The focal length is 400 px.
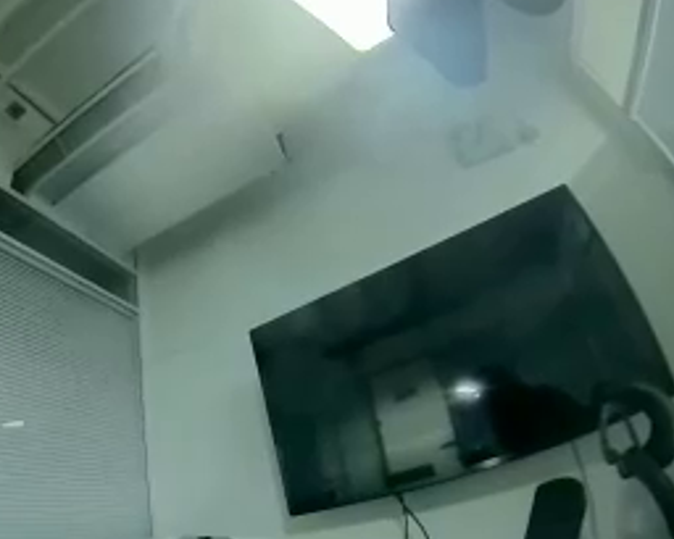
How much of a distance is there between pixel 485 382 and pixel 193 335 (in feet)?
4.496

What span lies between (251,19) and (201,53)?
824mm

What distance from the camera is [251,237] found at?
2150 millimetres

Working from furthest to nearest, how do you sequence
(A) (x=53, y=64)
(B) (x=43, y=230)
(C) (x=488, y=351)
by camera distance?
(A) (x=53, y=64) → (B) (x=43, y=230) → (C) (x=488, y=351)

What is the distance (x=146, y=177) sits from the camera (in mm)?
1777

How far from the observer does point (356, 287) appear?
1.478 metres

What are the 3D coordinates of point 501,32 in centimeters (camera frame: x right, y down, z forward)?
(108.3, -146.8, 244.9)

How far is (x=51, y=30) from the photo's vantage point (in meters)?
1.206

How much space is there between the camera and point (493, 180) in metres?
1.974

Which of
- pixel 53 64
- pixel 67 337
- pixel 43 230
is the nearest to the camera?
pixel 67 337

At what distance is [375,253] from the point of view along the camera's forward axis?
190.9cm

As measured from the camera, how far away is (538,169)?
76.68 inches

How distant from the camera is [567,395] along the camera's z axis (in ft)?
3.634

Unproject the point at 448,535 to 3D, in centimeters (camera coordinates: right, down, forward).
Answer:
(40.4, 81.0, 113.3)

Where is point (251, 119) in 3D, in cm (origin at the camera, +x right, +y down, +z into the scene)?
(-35.1, -68.0, 174.6)

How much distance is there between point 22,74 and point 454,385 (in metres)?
2.570

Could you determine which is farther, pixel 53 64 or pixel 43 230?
pixel 53 64

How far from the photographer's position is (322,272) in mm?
1923

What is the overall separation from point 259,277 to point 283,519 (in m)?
1.149

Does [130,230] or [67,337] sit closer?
[67,337]

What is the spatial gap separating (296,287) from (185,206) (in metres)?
0.730

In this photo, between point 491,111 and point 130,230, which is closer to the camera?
point 130,230

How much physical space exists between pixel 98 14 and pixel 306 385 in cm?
207.2
